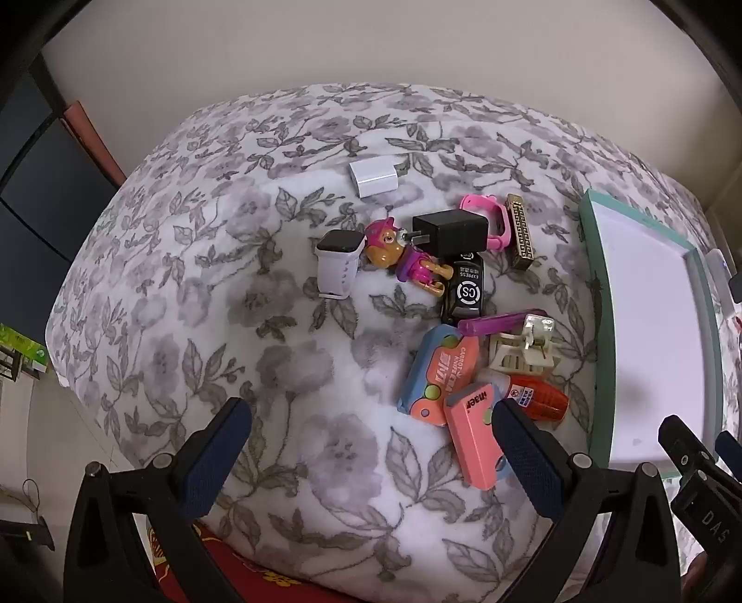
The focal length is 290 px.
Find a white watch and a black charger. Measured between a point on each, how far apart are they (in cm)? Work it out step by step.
White watch: pixel (336, 262), depth ≈ 22.9 cm
Black charger: pixel (452, 230), depth ≈ 21.4 cm
Gap in the image plane ≈ 9.6 cm
Depth gap = 22.9 - 21.4 = 1.5 cm
Distance = sqrt(gap in the image plane^2 + depth gap^2) = sqrt(9.6^2 + 1.5^2) = 9.7 cm
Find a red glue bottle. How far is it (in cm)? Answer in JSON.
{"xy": [538, 397], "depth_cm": 18.2}
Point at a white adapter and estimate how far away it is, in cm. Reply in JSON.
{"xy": [374, 174], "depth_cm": 28.7}
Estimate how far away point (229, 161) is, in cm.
36.9
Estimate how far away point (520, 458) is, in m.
0.08
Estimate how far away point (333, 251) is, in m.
0.22
